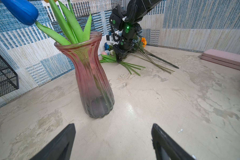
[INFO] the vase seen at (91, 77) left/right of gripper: Left.
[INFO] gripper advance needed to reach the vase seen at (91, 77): 129 mm.
